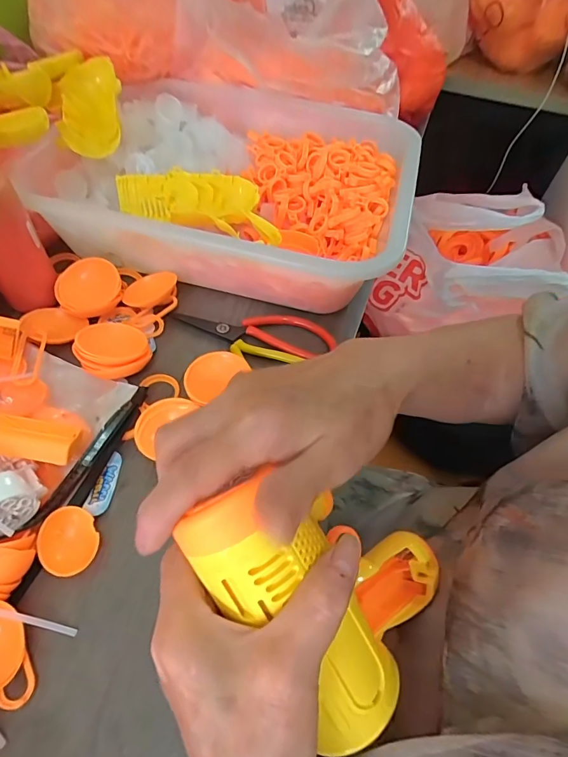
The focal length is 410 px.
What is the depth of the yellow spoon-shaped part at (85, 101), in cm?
44.0
